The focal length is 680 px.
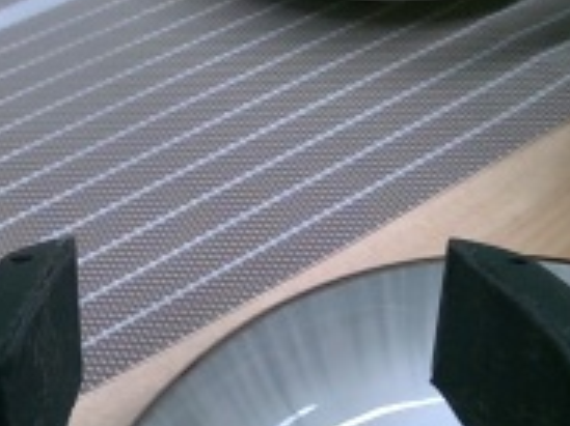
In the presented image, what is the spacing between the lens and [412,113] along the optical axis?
0.767 ft

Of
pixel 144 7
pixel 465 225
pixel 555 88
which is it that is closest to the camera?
pixel 465 225

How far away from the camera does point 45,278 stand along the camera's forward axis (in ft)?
0.29

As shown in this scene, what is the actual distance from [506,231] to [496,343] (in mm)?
123

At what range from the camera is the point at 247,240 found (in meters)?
0.20

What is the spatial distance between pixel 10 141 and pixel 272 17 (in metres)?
0.11

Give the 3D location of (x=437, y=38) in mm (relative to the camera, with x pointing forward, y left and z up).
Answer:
(256, -53, 62)

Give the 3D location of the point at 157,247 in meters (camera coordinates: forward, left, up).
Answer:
(0.199, 0.038, -0.010)

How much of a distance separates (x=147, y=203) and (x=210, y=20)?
88 mm

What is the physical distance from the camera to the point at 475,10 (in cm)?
26.5

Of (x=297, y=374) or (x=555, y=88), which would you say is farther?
(x=555, y=88)

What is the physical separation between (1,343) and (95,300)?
12.2 centimetres

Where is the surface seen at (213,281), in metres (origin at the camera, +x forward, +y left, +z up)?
(0.193, 0.021, -0.020)

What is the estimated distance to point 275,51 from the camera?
250 millimetres

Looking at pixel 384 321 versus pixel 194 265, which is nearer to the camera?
pixel 384 321

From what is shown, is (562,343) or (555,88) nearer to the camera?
(562,343)

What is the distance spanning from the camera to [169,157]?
220 mm

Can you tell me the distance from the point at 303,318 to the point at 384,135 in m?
0.10

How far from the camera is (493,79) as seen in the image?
0.24 meters

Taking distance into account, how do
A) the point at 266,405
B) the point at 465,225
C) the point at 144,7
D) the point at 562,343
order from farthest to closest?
the point at 144,7 → the point at 465,225 → the point at 266,405 → the point at 562,343

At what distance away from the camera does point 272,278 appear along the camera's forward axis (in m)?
0.20

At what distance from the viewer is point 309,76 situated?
0.24 metres

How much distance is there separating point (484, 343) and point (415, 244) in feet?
0.36
